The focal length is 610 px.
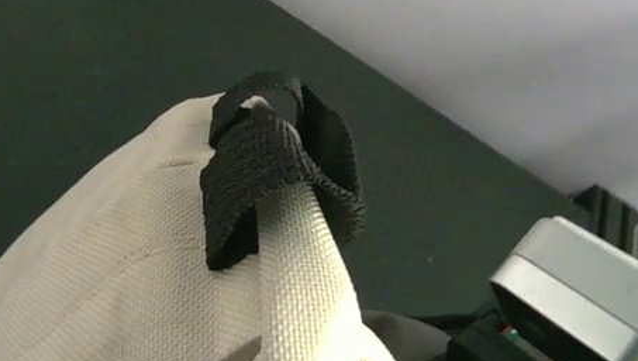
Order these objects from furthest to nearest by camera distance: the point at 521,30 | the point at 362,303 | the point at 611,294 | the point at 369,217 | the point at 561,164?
the point at 561,164
the point at 521,30
the point at 369,217
the point at 362,303
the point at 611,294

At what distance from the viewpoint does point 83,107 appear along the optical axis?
0.556 metres

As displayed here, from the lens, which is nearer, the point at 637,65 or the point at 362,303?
the point at 362,303

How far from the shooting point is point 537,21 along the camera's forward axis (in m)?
0.675

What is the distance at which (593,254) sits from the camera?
0.156m

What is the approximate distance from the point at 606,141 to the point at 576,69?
10.3 cm

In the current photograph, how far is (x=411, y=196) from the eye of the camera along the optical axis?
2.181 ft

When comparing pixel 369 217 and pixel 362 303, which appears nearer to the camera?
pixel 362 303

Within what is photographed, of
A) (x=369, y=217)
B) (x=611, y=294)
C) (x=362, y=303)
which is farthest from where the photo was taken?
(x=369, y=217)

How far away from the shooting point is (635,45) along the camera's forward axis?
65.4 cm

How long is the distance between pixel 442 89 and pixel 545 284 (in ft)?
2.091

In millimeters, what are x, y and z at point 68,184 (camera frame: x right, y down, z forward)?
(-213, 3, 508)

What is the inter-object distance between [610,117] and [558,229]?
622mm

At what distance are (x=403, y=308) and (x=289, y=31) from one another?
35.5 centimetres

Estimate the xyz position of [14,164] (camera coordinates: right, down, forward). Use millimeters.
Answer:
(-256, -13, 498)

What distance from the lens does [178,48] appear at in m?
0.647

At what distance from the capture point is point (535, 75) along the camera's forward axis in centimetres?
71.4

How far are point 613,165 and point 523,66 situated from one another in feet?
0.549

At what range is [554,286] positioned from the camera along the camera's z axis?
0.156 metres

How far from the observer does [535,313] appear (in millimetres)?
158

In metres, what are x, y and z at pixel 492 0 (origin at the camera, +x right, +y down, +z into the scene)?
(0.191, -0.199, 0.679)

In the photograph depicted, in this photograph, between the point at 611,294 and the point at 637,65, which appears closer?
the point at 611,294
